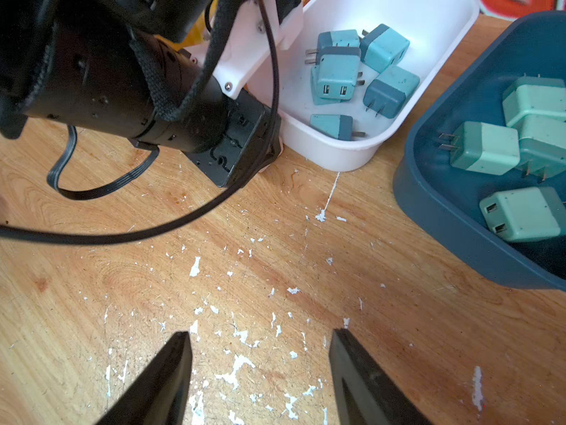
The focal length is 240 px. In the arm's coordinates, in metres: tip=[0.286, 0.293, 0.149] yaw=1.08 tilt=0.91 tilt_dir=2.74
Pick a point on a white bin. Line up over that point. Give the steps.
White bin: pixel (332, 158)
Going straight down, the gripper lands at: (277, 334)
Offset right in the picture ~ 0.058 m
Offset up in the picture ~ 0.146 m
Picture right, in the arm's axes = (cos(yaw), sin(yaw)) = (cos(1.08), sin(1.08)) = (0.471, 0.882)
Picture up, in the arm's axes = (-sin(yaw), cos(yaw)) = (-0.882, 0.471)
Move = offset right * picture right + offset up * picture up = 0.058 * (0.471, 0.882) + 0.146 * (-0.882, 0.471) = (-0.101, 0.120) m
New position = tip + move = (0.286, 0.293) + (-0.101, 0.120) = (0.185, 0.413) m
Distance to move = sqrt((-0.101)**2 + 0.120**2) = 0.157 m
Lined up before the move (within 0.02 m)? 0.157 >= 0.02, so no
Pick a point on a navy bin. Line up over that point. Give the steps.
Navy bin: pixel (443, 227)
Going straight down, the gripper lands at: (277, 334)
Offset right in the picture ~ 0.142 m
Offset up in the picture ~ 0.077 m
Picture right, in the arm's axes = (cos(yaw), sin(yaw)) = (cos(1.08), sin(1.08)) = (0.471, 0.882)
Picture up, in the arm's axes = (-sin(yaw), cos(yaw)) = (-0.882, 0.471)
Move = offset right * picture right + offset up * picture up = 0.142 * (0.471, 0.882) + 0.077 * (-0.882, 0.471) = (-0.001, 0.162) m
New position = tip + move = (0.286, 0.293) + (-0.001, 0.162) = (0.285, 0.455) m
Distance to move = sqrt((-0.001)**2 + 0.162**2) = 0.162 m
Lined up before the move (within 0.02 m)? 0.162 >= 0.02, so no
